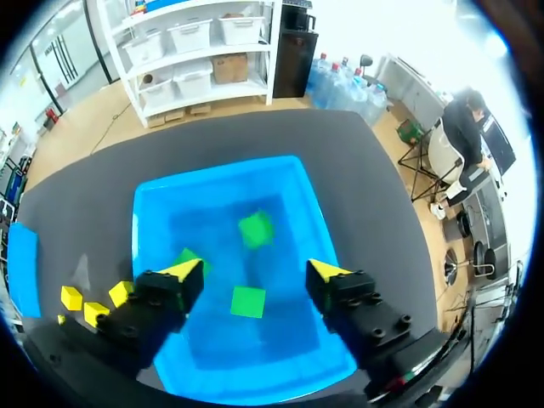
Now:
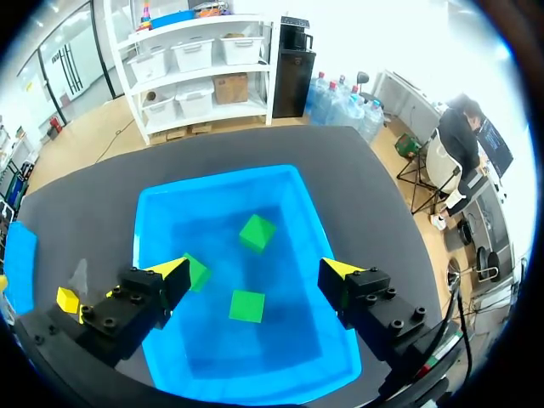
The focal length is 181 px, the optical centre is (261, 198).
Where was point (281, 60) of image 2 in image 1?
[282, 40]
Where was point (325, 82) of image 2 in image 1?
[328, 63]
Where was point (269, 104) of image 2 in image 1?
[270, 85]
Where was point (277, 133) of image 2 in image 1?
[279, 118]
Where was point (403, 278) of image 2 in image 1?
[400, 272]
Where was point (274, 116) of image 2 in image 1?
[275, 96]
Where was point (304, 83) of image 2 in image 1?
[306, 64]
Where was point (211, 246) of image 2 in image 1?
[211, 240]
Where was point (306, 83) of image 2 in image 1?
[308, 64]
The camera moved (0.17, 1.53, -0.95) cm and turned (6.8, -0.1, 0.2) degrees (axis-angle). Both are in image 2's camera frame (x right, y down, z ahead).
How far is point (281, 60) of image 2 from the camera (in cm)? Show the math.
Same point in image 1: (282, 40)
Lens distortion: too large to triangulate
Depth by eye ≈ 108.4 cm
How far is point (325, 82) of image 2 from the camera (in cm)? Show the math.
Same point in image 1: (328, 63)
Lens distortion: too large to triangulate
Depth by eye ≈ 133.9 cm
